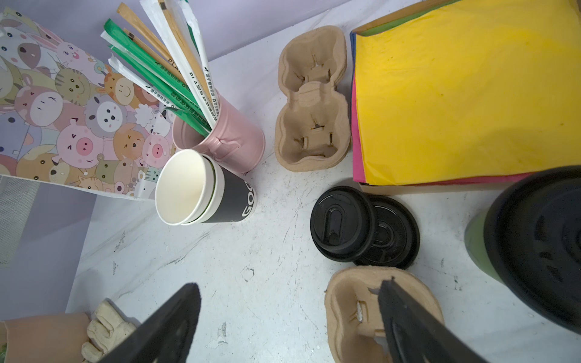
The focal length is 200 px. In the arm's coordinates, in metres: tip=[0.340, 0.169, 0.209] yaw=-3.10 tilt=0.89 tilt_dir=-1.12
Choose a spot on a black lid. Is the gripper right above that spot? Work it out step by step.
Black lid: at (394, 248)
Where the gripper would land: (348, 271)
Offset right in the image ~ 0.047 m
Offset up in the image ~ 0.022 m
Image right, in the arm's axes = (cos(yaw), sin(yaw)) = (cos(-3.10), sin(-3.10)) = (-0.999, -0.042)
Image up, in the arm's axes = (-sin(yaw), cos(yaw)) = (0.042, -0.999)
Move = offset right * image right + offset up * image up = 0.047 * (-0.999, -0.042) + 0.022 * (0.042, -0.999) = (-0.046, -0.024) m
Target = tip + move = (0.340, 0.169) + (-0.046, -0.024) = (0.294, 0.145) m
Length of the move = sqrt((-0.046)**2 + (-0.024)**2) = 0.052 m
Lined up (within 0.02 m)? 0.052 >= 0.02, so no
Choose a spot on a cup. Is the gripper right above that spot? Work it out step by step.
Cup: at (190, 197)
Where the gripper would land: (348, 271)
Offset right in the image ~ -0.205 m
Offset up in the image ~ 0.087 m
Image right, in the arm's axes = (cos(yaw), sin(yaw)) = (cos(-3.10), sin(-3.10)) = (-0.999, -0.042)
Image up, in the arm's axes = (-sin(yaw), cos(yaw)) = (0.042, -0.999)
Move = offset right * image right + offset up * image up = -0.205 * (-0.999, -0.042) + 0.087 * (0.042, -0.999) = (0.208, -0.078) m
Target = tip + move = (0.340, 0.169) + (0.208, -0.078) = (0.548, 0.091) m
Length of the move = sqrt(0.208**2 + (-0.078)**2) = 0.222 m
Lined up (within 0.02 m)? 0.222 >= 0.02, so no
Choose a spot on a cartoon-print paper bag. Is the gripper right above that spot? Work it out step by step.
Cartoon-print paper bag: at (85, 134)
Where the gripper would land: (348, 271)
Offset right in the image ~ -0.376 m
Offset up in the image ~ 0.184 m
Image right, in the arm's axes = (cos(yaw), sin(yaw)) = (cos(-3.10), sin(-3.10)) = (-0.999, -0.042)
Image up, in the arm's axes = (-sin(yaw), cos(yaw)) = (0.042, -0.999)
Move = offset right * image right + offset up * image up = -0.376 * (-0.999, -0.042) + 0.184 * (0.042, -0.999) = (0.383, -0.168) m
Target = tip + move = (0.340, 0.169) + (0.383, -0.168) = (0.723, 0.001) m
Length of the move = sqrt(0.383**2 + (-0.168)**2) = 0.418 m
Lined up (within 0.02 m)? 0.418 >= 0.02, so no
